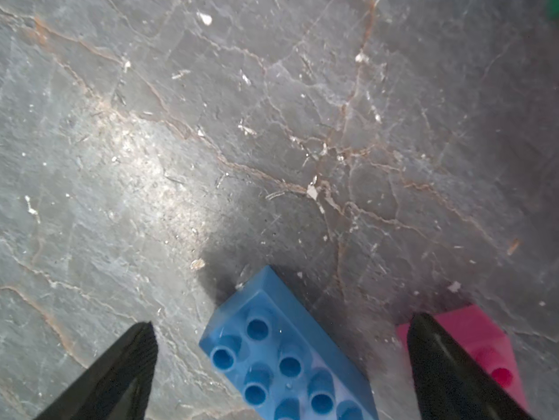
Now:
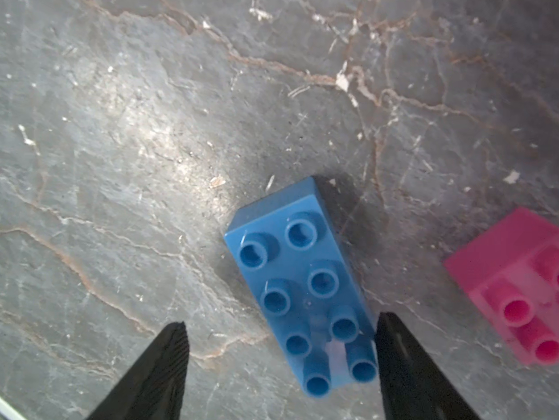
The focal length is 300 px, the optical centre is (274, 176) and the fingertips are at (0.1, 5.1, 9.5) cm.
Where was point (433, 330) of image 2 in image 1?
[385, 418]
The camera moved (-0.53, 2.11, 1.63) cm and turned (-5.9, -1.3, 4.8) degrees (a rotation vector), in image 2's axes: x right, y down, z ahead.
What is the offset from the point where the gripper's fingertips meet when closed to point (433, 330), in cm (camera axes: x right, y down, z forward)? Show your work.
Match in image 1: (385, 418)
Lens distortion: small, but non-square pixels can throw off triangulation
Depth ≈ 11.7 cm
Right of the camera ≈ 6.2 cm
Down from the camera ≈ 5.6 cm
From the fingertips = (right, down, depth) - fingertips = (6.2, 5.6, 11.7) - (0.1, 5.1, 9.5) = (6.1, 0.5, 2.2) cm
Would the fingertips close on that exact spot? no
